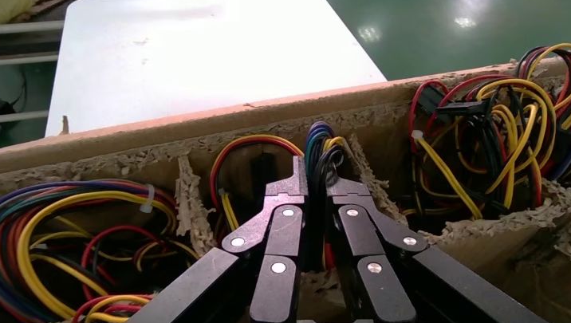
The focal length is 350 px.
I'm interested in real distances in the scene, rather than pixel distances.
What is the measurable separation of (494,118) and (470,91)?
0.019 meters

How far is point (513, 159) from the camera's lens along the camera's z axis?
166 mm

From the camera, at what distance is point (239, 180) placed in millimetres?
196

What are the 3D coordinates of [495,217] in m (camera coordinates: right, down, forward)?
(0.106, 0.028, 0.172)

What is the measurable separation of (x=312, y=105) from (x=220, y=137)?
52 millimetres

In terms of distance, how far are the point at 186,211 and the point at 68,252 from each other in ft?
0.205

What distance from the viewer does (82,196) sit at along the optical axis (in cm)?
15.9

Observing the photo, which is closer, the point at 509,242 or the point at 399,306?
the point at 399,306

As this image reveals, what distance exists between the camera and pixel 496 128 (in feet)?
0.575

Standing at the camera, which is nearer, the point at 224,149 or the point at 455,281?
the point at 455,281

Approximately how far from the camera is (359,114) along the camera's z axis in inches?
7.70

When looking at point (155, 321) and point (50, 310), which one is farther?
point (50, 310)

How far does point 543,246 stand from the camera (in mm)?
176

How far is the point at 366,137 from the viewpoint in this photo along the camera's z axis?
205 millimetres

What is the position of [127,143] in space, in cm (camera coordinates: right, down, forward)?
(-7.8, -0.9, 17.2)

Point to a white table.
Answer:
[188, 42]

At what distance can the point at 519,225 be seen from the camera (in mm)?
164

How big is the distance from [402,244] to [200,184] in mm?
121
